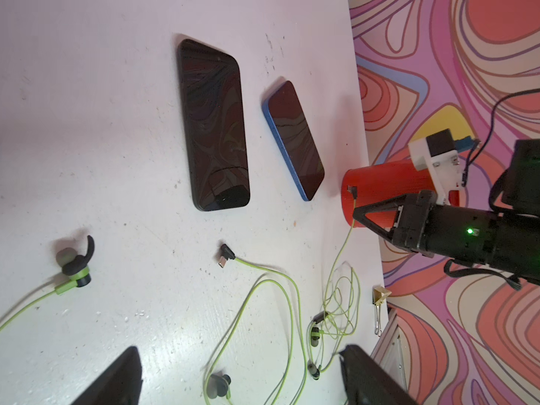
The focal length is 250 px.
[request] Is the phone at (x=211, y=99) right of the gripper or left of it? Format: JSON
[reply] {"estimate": "left"}
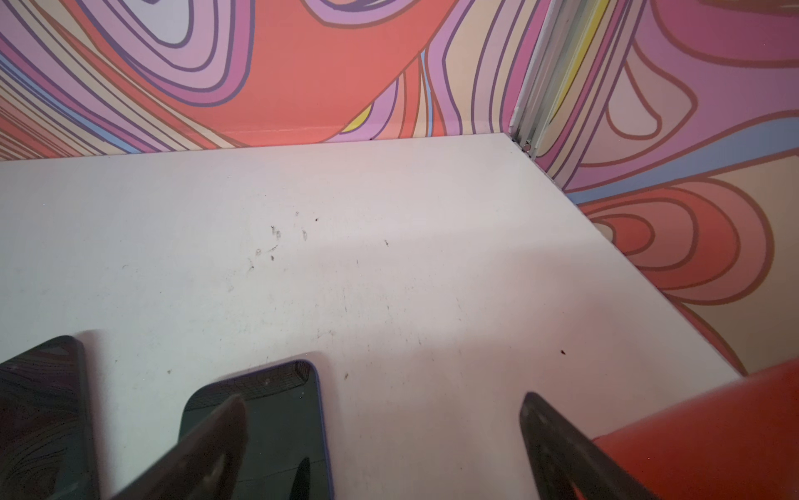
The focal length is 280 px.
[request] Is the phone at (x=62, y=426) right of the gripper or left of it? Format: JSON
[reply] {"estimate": "left"}
